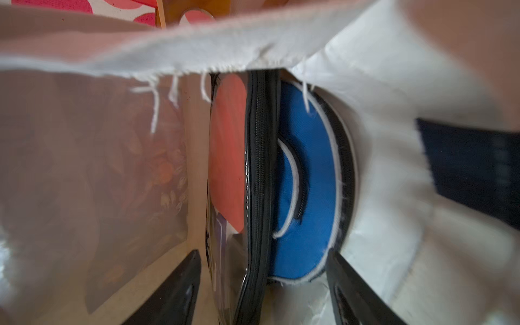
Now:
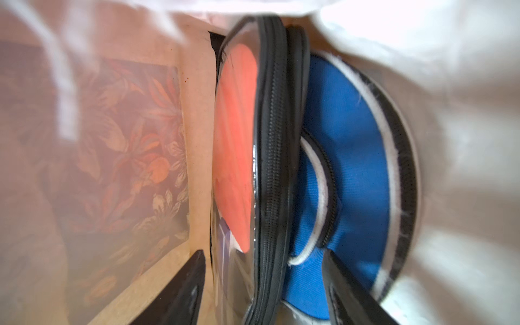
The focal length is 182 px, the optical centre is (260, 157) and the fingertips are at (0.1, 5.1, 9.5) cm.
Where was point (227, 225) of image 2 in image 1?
[223, 217]
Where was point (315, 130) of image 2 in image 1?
[287, 135]
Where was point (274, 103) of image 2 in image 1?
[258, 114]
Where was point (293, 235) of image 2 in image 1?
[274, 211]
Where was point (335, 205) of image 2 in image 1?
[305, 187]
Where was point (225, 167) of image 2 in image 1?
[220, 168]
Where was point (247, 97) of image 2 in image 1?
[238, 112]
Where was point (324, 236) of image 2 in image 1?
[298, 209]
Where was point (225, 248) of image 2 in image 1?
[222, 235]
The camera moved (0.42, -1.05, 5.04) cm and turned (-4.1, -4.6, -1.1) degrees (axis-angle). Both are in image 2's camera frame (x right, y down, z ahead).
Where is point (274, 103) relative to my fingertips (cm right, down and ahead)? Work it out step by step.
In image 1: (258, 114)
Lens distortion: small
Corrected for the turn = (258, 114) rotated by (4.1, 4.6, 1.1) degrees = (274, 100)
Shift in y = 100 − 103 = -3 px, too small to triangulate
Depth ≈ 9.5 cm
Right of the camera ≈ 0.7 cm
Down from the camera ≈ -2.6 cm
Offset = (right, down, depth) − fingertips = (0.7, -2.6, 9.5) − (0.1, 5.1, 9.5) = (0.6, -7.7, 0.0) cm
Between the fingers? no
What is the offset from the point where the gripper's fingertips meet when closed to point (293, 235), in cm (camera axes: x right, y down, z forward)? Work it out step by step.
In image 1: (274, 211)
Lens distortion: small
Corrected for the turn = (274, 211) rotated by (4.1, 4.6, 1.1) degrees = (288, 198)
Shift in y = 198 − 235 = -37 px
Pixels from centre = 198 − 157 = 41 px
Depth = (focal length × move down − pixels from centre × move ahead) ÷ shift = (182 × (-1.05) − 41 × 5.04) ÷ (-37) = (-191.1 − 206.64) ÷ (-37) = -397.74 ÷ (-37) = 10.7 cm
Right of the camera ≈ 1.9 cm
Down from the camera ≈ 4.3 cm
Offset = (right, down, depth) − fingertips = (1.9, 4.3, 10.7) − (0.1, 5.1, 9.5) = (1.8, -0.8, 1.2) cm
Between the fingers? no
